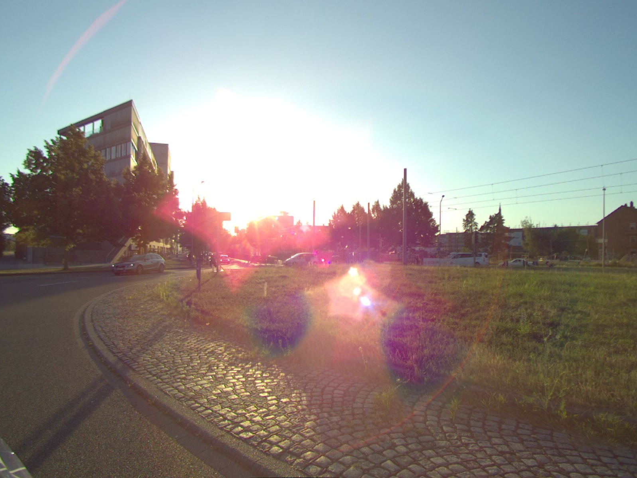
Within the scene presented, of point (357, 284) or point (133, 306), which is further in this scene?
point (357, 284)

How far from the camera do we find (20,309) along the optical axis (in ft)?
31.3

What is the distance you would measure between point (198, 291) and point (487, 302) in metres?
7.85

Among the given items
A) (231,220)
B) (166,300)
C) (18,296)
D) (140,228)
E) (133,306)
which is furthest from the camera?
(140,228)

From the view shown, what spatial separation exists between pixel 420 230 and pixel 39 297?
6347 centimetres

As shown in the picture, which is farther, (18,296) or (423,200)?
(423,200)

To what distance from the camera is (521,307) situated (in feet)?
27.0

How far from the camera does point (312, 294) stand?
9626 mm

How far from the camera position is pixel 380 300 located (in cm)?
963

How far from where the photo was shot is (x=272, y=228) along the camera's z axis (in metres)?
75.7

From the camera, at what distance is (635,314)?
7.44 m

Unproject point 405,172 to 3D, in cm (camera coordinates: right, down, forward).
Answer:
(768, -571, 3547)

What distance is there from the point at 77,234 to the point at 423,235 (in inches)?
2084

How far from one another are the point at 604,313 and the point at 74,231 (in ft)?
134

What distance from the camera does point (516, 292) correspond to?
1053 centimetres

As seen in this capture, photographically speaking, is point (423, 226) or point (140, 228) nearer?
point (140, 228)

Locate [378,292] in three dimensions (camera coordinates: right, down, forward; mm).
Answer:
(1620, 1395, 10840)

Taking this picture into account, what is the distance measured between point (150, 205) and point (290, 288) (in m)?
36.5

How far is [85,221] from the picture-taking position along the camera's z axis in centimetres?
3559

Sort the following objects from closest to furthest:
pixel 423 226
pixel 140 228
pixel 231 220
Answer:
pixel 231 220 < pixel 140 228 < pixel 423 226

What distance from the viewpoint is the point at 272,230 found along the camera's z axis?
7701 centimetres

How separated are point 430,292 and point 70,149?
36.5 m

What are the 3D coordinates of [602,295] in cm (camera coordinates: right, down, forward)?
(671, 131, 972)
